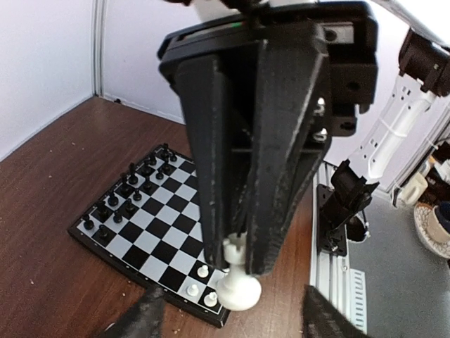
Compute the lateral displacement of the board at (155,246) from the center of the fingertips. Left 11.9cm.
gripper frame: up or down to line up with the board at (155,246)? Down.
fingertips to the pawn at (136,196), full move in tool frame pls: Left 16.9cm / down 10.7cm / forward 27.5cm.
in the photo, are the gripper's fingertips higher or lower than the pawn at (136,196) Lower.
